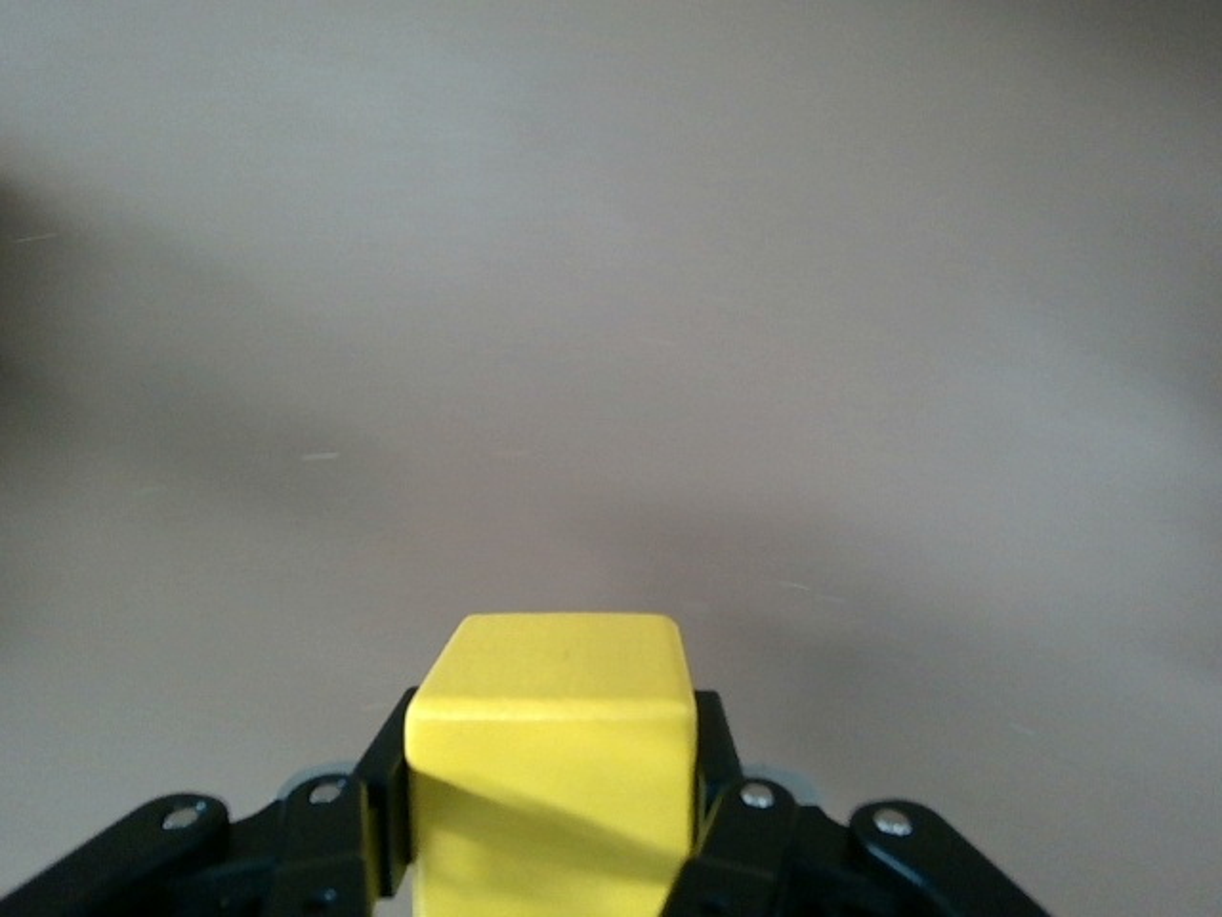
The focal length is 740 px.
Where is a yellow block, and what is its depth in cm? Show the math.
Position in the image: (548, 726)
Endpoints: (409, 765), (694, 765)
Span in the image = 694 - 409 = 285 px
True span ≈ 4.9 cm
Depth = focal length * true span / span in the image = 740 * 4.9 / 285 = 12.7 cm
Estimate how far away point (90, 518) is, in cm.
41.3
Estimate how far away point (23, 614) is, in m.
0.425
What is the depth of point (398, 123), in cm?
36.8
